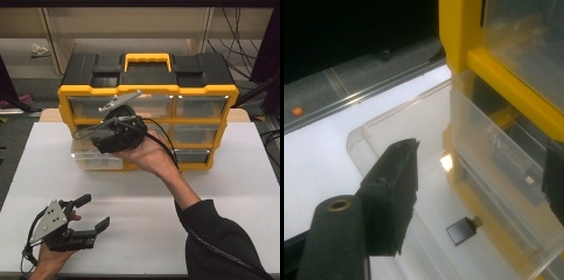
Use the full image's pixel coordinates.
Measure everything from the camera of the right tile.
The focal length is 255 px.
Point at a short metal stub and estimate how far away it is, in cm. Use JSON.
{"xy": [461, 229], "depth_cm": 18.5}
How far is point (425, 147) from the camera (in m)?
0.201
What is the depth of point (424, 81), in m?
0.461
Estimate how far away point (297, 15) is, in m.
1.064
